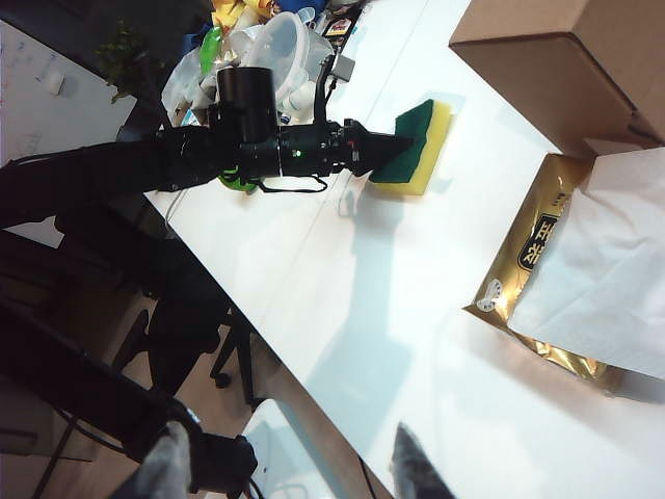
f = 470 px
From the camera's view, does the sponge at pixel column 405, row 176 add to the count of things on the gripper's left side?
Answer: No.
Hit the box at pixel column 578, row 64 from its left side, as seen in the image: would it move toward the picture's middle?
Answer: No.
